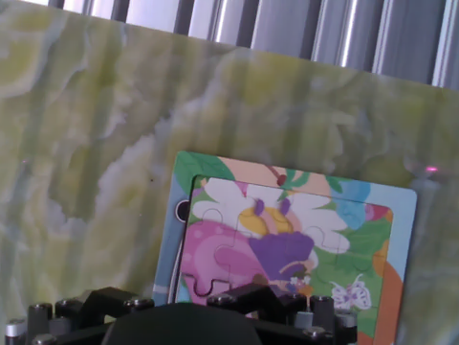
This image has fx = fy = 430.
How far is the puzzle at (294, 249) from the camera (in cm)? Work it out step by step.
Actual size ≈ 14.5 cm
Endpoints: (165, 227), (404, 268)
Size in the image = √((404 − 165)² + (268 − 227)²) = 242 px
Depth = focal length × actual size ÷ size in the image = 430 × 14.5 ÷ 242 = 25.8 cm
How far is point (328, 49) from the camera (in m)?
0.271
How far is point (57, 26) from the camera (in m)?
0.269
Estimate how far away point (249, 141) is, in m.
0.267
